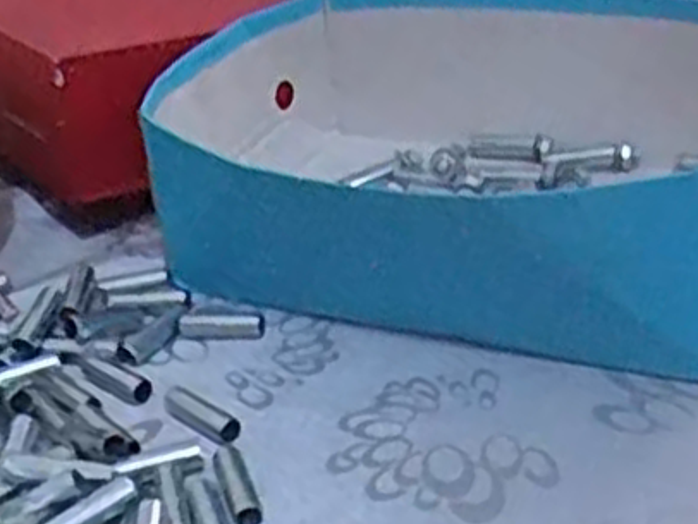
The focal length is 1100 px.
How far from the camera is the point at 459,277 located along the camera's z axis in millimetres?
466

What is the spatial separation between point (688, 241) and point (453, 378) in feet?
0.390

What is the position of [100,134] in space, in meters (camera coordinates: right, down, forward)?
(-0.130, -0.067, 0.597)

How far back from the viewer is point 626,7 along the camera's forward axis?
595mm

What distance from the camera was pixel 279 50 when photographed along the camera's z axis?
2.118ft

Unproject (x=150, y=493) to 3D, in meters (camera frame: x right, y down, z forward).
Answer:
(-0.076, 0.089, 0.428)

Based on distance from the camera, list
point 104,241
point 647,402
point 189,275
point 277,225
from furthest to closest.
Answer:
point 104,241, point 189,275, point 277,225, point 647,402

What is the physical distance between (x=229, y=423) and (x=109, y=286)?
143 mm

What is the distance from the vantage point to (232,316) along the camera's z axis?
21.17 inches

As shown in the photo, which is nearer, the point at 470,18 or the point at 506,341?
the point at 506,341

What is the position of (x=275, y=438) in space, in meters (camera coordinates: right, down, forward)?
(-0.030, 0.073, 0.459)

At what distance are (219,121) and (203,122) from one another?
1.2 centimetres

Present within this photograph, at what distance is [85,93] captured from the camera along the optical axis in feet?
1.915

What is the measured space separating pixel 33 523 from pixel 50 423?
0.074m

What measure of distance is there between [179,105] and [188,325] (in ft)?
0.435

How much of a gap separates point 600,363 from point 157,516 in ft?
0.635

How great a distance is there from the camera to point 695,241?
1.397 ft

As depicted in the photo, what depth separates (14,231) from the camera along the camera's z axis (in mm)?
660

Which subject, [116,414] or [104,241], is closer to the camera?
[116,414]

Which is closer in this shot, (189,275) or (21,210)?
(189,275)

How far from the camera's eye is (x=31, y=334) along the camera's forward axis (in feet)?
1.748

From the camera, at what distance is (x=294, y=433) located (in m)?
0.461

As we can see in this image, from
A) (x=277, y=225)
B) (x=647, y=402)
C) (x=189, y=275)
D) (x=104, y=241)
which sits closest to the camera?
(x=647, y=402)
